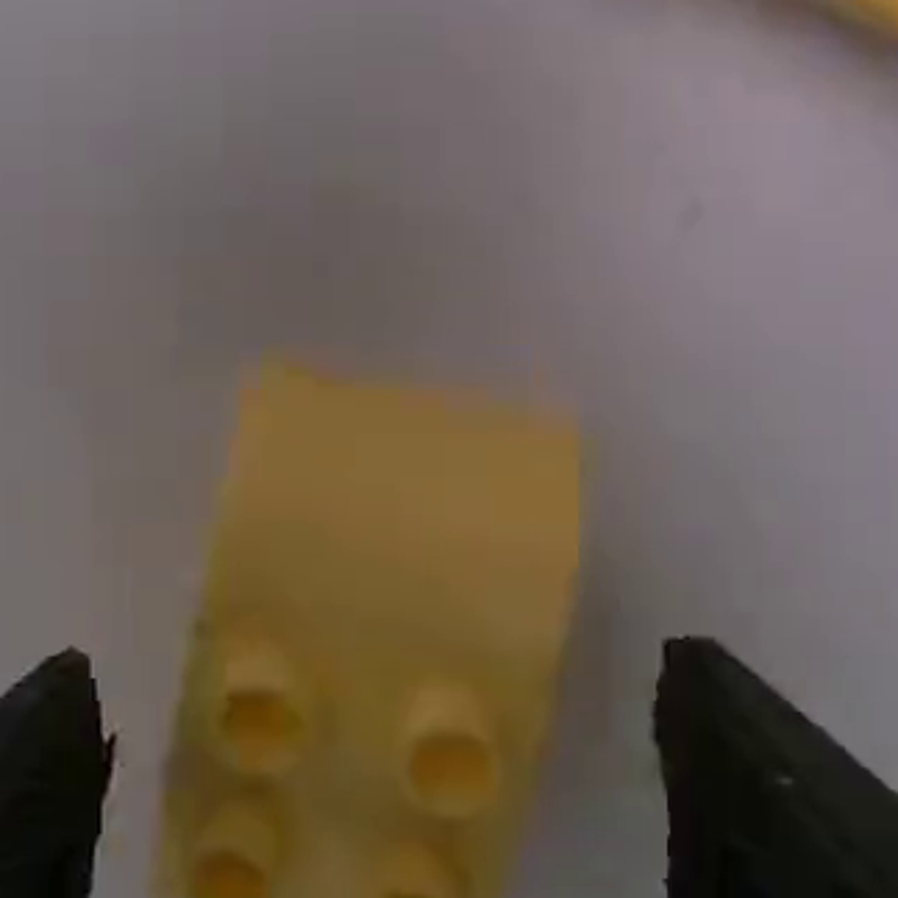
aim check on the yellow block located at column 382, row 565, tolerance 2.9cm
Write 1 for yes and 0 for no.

1

